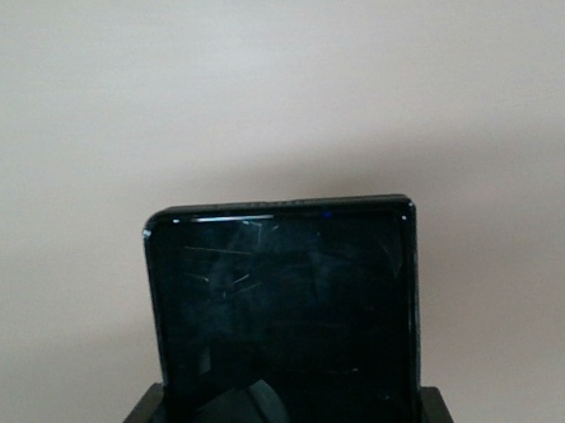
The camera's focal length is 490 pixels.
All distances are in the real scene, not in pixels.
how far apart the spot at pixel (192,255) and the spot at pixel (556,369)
0.324 m
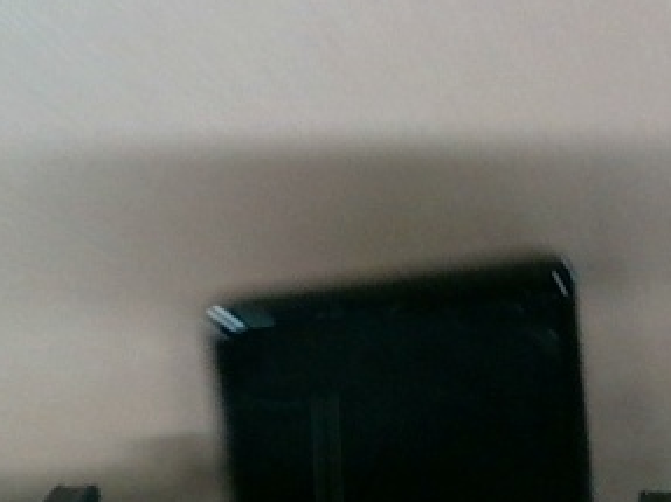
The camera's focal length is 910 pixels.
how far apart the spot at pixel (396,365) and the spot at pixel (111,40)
0.080 m
